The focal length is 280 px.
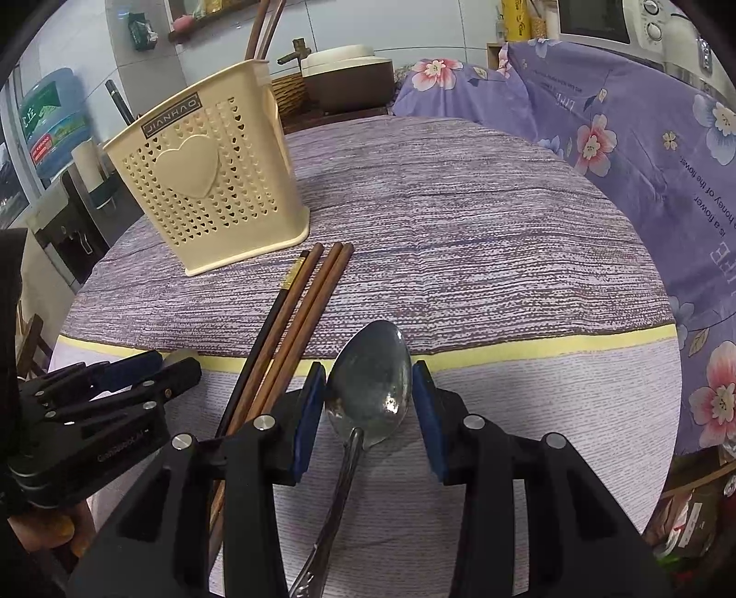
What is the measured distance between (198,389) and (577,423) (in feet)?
0.70

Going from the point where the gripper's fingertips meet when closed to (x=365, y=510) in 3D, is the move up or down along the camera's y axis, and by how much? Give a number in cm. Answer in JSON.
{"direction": "down", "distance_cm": 5.4}

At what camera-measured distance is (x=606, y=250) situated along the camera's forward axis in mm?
161

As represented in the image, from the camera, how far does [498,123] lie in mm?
575

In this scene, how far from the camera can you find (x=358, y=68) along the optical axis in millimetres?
506

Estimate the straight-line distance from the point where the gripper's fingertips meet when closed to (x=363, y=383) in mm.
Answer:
19

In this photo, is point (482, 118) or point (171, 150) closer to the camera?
point (171, 150)

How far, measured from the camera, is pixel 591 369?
0.11 m

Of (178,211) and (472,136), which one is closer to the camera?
(178,211)

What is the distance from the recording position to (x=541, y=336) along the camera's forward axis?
13.1 centimetres

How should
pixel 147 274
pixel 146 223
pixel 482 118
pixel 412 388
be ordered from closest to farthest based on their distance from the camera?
pixel 412 388 < pixel 147 274 < pixel 146 223 < pixel 482 118

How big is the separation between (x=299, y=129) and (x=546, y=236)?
26.44 inches

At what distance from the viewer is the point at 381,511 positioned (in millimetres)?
94

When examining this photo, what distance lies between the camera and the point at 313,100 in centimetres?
61.1

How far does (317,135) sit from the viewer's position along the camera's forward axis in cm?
46.3

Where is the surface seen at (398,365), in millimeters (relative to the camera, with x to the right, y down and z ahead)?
(12, 28, 114)

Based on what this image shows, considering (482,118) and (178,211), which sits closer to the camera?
(178,211)

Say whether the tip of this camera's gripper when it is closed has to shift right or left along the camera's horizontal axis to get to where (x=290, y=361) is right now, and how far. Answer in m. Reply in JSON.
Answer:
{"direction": "left", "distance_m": 0.044}

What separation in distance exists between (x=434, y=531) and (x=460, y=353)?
8.8 centimetres

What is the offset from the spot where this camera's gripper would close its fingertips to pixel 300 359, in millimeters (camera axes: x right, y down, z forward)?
(-40, -1, 26)

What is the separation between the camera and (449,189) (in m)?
0.24

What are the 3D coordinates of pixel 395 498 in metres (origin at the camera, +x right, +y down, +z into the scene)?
(0.011, 0.085, 0.097)

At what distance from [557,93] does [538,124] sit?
13.2cm

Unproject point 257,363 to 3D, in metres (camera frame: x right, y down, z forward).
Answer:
(-0.064, 0.038, 0.152)

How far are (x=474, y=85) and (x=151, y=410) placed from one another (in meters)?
0.81

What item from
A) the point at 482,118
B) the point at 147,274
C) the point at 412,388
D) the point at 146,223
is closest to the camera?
the point at 412,388

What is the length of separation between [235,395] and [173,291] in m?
0.15
